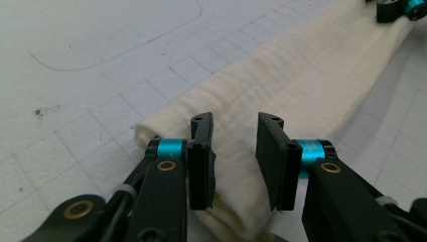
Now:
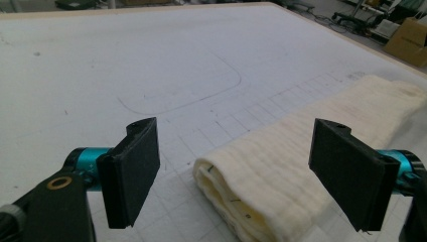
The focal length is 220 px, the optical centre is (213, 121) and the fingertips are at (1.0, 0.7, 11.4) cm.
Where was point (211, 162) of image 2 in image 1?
[153, 129]
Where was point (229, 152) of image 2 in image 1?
[177, 111]
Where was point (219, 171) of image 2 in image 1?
[163, 138]
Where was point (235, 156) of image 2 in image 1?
[184, 116]
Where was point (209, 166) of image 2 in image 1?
[153, 133]
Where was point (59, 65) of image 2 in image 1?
out of view
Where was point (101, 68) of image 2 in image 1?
[2, 14]
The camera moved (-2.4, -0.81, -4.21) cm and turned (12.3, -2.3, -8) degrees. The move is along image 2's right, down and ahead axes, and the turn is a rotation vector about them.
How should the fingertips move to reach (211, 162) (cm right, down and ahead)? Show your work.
In image 1: (153, 129)
Lens distortion: small
Without the rotation = (153, 129) rotated by (-12.3, 2.3, 8) degrees = (157, 169)
Disparity in x = 157 - 211 = -54 px
Pixels from centre = 157 - 213 = -56 px
Depth = (focal length * move right - pixels from centre * move ahead) / disparity = (220 * (-2.4) - (-56) * (-4.21)) / (-54) = (-528 - 235.76) / (-54) = -763.76 / (-54) = 14.1 cm
Right of the camera = (x - centre x) * depth / focal length = (211 - 213) * 14.1 / 220 = -0.1 cm
Down from the camera = (y - centre y) * depth / focal length = (162 - 121) * 14.1 / 220 = 2.6 cm
Offset = (right, down, depth) - fingertips = (-0.1, 2.6, 14.1) - (1.0, 0.7, 11.4) = (-1.1, 1.9, 2.7) cm
Between the fingers? no
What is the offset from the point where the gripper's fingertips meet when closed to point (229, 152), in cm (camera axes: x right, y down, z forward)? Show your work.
In image 1: (177, 111)
Lens distortion: small
Without the rotation = (177, 111) rotated by (-12.3, 2.3, 8) degrees = (184, 154)
Disparity in x = 184 - 229 = -45 px
Pixels from centre = 184 - 213 = -29 px
Depth = (focal length * move right - pixels from centre * move ahead) / disparity = (220 * (-2.4) - (-29) * (-4.21)) / (-45) = (-528 - 122.09) / (-45) = -650.09 / (-45) = 14.4 cm
Right of the camera = (x - centre x) * depth / focal length = (229 - 213) * 14.4 / 220 = 1.0 cm
Down from the camera = (y - centre y) * depth / focal length = (152 - 121) * 14.4 / 220 = 2.0 cm
Offset = (right, down, depth) - fingertips = (1.0, 2.0, 14.4) - (1.0, 0.7, 11.4) = (0.0, 1.3, 3.0) cm
Between the fingers? no
